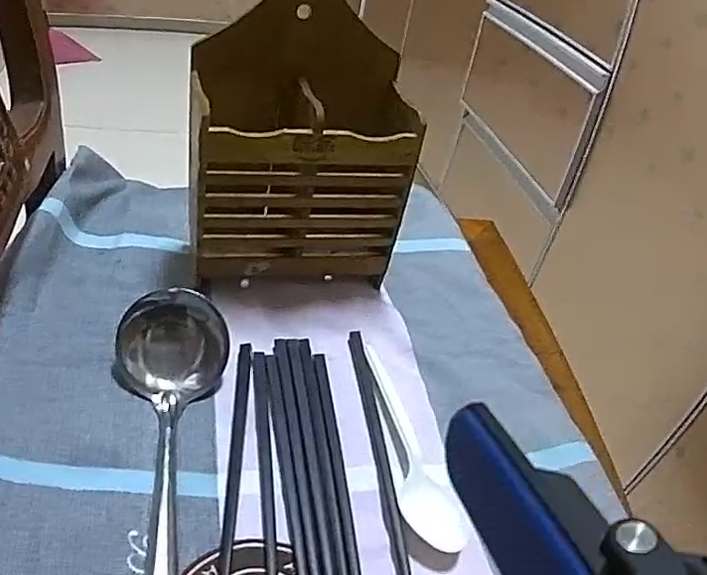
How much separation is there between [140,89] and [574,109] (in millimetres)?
1278

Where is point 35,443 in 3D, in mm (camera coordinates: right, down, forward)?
(-166, 88, 289)

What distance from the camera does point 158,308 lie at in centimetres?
33.7

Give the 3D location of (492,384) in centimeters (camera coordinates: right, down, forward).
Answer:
(9.3, 6.4, 39.3)

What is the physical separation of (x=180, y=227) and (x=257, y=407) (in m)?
0.186

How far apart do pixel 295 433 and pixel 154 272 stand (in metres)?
0.166

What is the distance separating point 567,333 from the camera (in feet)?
3.077

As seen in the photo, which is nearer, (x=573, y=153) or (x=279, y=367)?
(x=279, y=367)

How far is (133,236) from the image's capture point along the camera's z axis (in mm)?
446

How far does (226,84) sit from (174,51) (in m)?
1.799

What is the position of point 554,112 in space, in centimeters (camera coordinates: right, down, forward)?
(34.1, -27.2, 93.9)

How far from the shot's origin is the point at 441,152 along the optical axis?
1.363 metres

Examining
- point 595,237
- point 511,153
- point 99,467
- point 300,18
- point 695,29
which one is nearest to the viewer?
point 99,467

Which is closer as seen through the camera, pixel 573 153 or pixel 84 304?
pixel 84 304

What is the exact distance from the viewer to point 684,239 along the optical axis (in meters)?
0.701

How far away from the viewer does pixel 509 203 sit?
109.5 cm

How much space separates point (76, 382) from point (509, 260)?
1.221ft

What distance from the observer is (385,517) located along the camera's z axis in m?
0.307

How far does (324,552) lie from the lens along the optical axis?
0.929 ft

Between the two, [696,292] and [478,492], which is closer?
[478,492]

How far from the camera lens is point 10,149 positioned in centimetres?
32.4

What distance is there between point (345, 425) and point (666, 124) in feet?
2.065

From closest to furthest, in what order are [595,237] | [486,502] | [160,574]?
1. [486,502]
2. [160,574]
3. [595,237]
